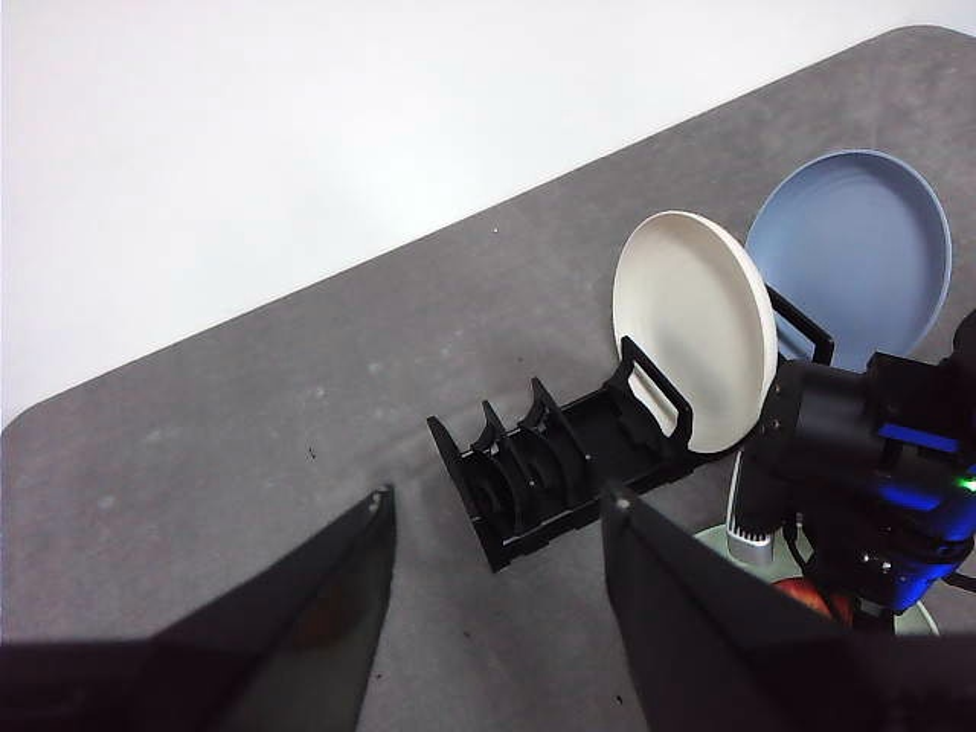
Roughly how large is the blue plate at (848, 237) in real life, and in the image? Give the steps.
Real span ≈ 18.2 cm
Edge pixels: (796, 170), (928, 330)
Span in the image = √((928 - 796)² + (330 - 170)²) = 207 px
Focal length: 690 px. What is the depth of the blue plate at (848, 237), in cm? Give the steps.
Depth = focal length × real span / span in the image = 690 × 18.2 / 207 = 60.7 cm
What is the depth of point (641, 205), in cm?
87.4
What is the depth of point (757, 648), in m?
0.074
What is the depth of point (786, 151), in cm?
88.1
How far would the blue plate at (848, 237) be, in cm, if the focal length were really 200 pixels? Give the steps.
Depth = focal length × real span / span in the image = 200 × 18.2 / 207 = 17.6 cm
